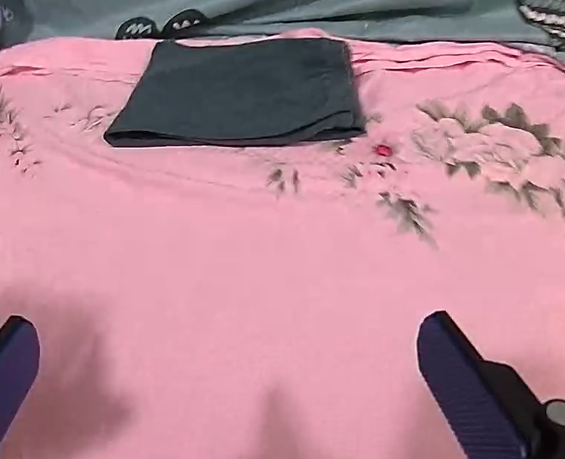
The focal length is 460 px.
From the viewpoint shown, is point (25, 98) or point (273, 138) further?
point (25, 98)

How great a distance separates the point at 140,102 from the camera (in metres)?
0.454

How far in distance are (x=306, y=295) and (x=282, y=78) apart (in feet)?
0.797

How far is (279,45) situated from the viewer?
48.0cm

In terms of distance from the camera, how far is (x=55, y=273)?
0.323 metres

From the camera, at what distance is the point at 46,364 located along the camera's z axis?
26.4 cm

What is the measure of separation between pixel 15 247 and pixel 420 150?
14.54 inches

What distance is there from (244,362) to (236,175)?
18.0 centimetres

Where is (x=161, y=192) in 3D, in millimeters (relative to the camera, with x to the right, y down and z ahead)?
(-104, -31, 383)

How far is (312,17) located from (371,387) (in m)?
0.466

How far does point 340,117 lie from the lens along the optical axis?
0.407m

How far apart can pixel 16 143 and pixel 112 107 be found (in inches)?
4.83

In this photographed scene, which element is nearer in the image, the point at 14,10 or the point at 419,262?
the point at 419,262

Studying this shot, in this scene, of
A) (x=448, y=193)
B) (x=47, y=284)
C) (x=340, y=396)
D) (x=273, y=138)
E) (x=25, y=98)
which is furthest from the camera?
(x=25, y=98)

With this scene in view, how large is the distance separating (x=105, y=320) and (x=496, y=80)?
479mm

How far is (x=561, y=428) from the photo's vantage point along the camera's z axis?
65mm

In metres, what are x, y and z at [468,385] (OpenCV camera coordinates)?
(0.040, 0.034, 0.089)

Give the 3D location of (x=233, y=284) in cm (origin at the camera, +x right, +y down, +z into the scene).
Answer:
(-3.4, 3.8, 31.2)

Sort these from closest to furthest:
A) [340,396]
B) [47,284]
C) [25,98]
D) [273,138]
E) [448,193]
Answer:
[340,396]
[47,284]
[448,193]
[273,138]
[25,98]

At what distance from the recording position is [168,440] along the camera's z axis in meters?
0.230

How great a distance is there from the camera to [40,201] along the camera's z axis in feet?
1.256

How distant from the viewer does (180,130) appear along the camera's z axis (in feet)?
1.385

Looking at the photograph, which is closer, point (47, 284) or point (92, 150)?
point (47, 284)
